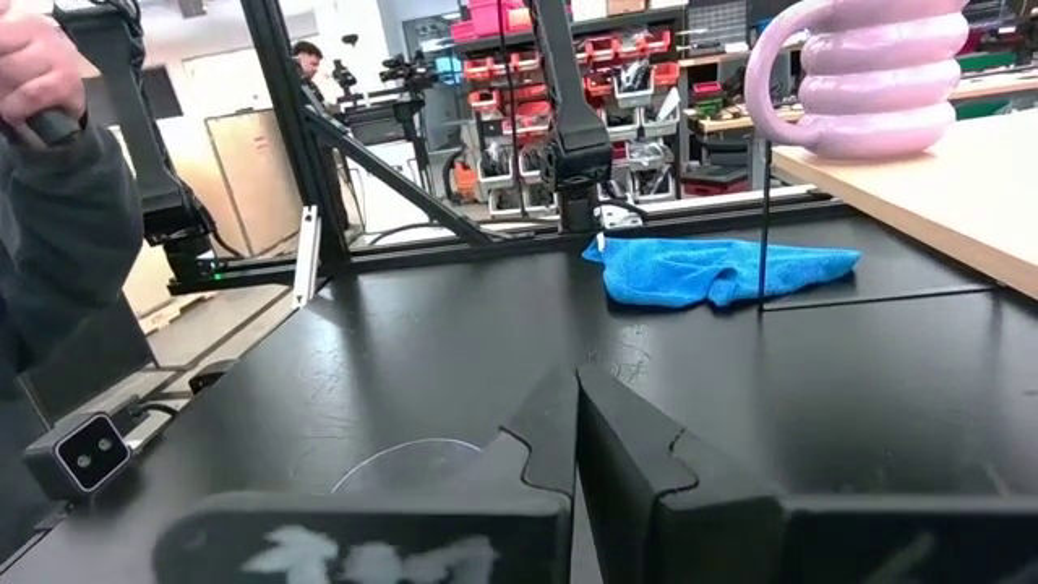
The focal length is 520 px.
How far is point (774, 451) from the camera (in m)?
0.312
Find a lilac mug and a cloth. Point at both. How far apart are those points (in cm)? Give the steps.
Lilac mug: pixel (884, 42), depth ≈ 29.5 cm
Cloth: pixel (665, 273), depth ≈ 54.5 cm
Offset across the image ≈ 13.6 cm
Depth offset = 54.5 − 29.5 = 25.0 cm
Distance = √(offset across the image² + depth offset²) = √(13.6² + 25.0²) = 28.5 cm
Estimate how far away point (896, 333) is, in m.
0.412
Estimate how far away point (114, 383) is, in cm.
253.9
